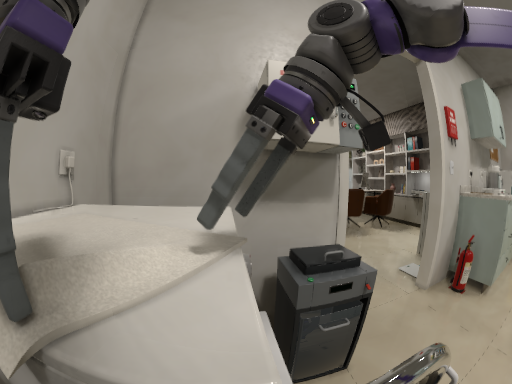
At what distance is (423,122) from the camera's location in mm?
3096

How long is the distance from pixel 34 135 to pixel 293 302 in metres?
0.997

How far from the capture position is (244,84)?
2.995ft

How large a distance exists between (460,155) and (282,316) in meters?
2.122

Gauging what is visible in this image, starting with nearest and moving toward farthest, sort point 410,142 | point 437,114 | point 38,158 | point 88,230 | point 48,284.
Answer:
point 48,284, point 88,230, point 38,158, point 437,114, point 410,142

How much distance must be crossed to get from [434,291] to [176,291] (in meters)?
2.111

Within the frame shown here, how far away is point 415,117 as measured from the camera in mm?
3297

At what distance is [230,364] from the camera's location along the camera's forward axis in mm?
71

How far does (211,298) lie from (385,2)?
0.297 m

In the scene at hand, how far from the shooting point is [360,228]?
12.304ft

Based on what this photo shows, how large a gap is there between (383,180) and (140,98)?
5.837 metres

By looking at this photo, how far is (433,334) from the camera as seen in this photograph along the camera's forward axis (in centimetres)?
71.1

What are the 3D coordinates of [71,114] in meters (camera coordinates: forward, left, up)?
(0.481, 0.662, 0.278)

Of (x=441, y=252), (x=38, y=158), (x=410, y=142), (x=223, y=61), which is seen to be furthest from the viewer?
(x=410, y=142)

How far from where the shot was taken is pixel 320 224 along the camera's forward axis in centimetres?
101.6

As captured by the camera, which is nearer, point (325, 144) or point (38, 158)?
point (38, 158)

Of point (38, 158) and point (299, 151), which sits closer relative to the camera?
point (38, 158)

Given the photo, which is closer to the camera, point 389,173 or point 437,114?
point 437,114

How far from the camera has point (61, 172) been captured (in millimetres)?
460

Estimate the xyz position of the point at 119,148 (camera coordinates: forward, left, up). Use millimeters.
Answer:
(835, 673, 214)

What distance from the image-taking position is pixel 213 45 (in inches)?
34.33

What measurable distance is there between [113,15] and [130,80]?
0.379 metres

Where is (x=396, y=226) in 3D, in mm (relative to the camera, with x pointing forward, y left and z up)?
(3712, -3090, -759)
